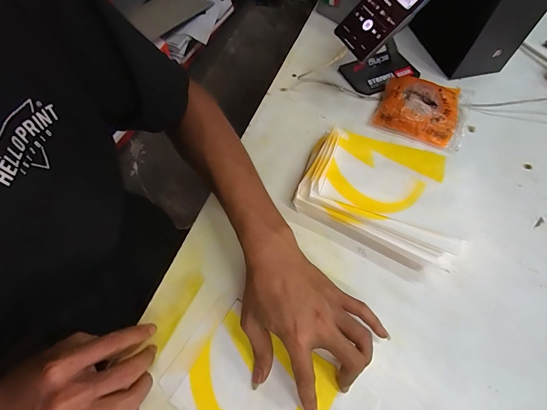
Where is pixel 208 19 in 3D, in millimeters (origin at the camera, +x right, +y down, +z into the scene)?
(-310, -881, 1474)

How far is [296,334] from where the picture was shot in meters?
0.278

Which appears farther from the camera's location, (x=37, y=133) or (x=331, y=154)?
(x=331, y=154)

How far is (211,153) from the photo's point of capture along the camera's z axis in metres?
0.346

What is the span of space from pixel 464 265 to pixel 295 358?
248mm

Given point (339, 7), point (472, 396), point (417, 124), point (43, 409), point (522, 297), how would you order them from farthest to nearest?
point (339, 7) → point (417, 124) → point (522, 297) → point (472, 396) → point (43, 409)

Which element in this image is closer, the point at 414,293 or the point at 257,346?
the point at 257,346

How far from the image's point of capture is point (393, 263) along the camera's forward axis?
38.7 cm

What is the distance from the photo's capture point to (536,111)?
0.510 meters

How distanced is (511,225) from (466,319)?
0.154 meters

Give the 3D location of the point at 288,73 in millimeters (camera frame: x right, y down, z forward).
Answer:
(27, -238, 562)

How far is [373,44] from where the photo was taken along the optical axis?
44.3 centimetres

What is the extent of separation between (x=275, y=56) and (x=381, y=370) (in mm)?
1708

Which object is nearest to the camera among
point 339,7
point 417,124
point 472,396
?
point 472,396

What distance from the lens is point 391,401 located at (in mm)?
316

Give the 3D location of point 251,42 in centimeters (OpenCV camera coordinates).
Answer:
(-12.8, -93.9, 179.7)

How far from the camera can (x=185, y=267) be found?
37.8cm

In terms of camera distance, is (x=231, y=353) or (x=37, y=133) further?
(x=231, y=353)

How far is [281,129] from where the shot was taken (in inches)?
19.60

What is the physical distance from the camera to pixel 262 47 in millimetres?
1776

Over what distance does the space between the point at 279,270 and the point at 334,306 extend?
6.4cm

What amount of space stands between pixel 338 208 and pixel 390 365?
0.593 ft

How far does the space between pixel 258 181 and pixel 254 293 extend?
0.419ft
